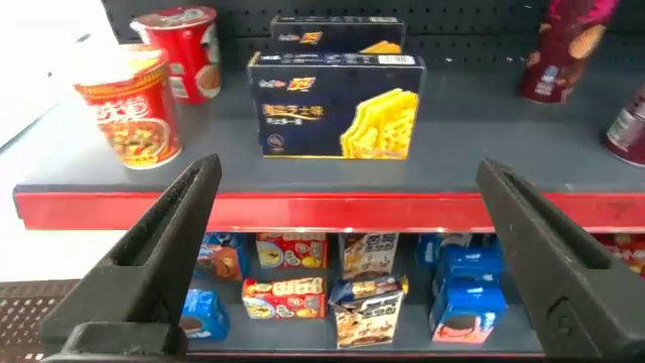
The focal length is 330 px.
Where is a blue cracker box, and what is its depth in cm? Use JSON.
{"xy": [337, 100], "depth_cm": 30.2}
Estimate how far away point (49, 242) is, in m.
0.34
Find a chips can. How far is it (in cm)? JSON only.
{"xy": [128, 99], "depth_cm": 28.5}
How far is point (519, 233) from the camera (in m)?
0.09
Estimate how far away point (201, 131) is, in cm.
39.0
